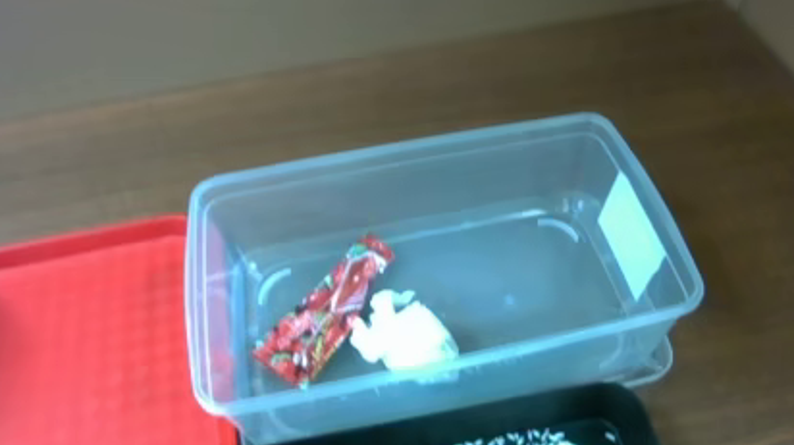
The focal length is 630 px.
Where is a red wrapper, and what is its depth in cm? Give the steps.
Position in the image: (303, 340)
Endpoints: (276, 371), (388, 249)
Span in the image = sqrt((388 - 276)^2 + (371 - 249)^2) = 166 px
Physical span: about 12.9 cm
Depth = focal length * physical span / span in the image = 630 * 12.9 / 166 = 49.0 cm
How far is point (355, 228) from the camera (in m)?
0.511
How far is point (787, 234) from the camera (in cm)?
54.9
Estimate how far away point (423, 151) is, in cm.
46.0
